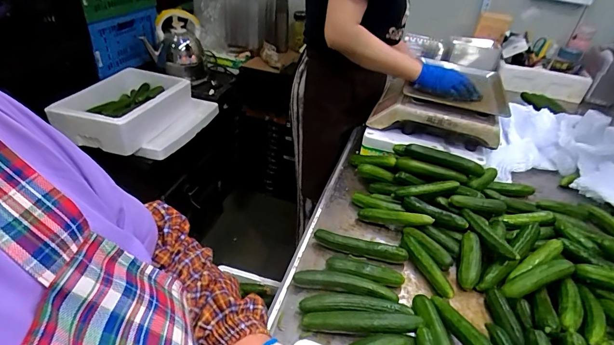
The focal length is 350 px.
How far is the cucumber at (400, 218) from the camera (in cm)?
70.3
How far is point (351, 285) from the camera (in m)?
0.566
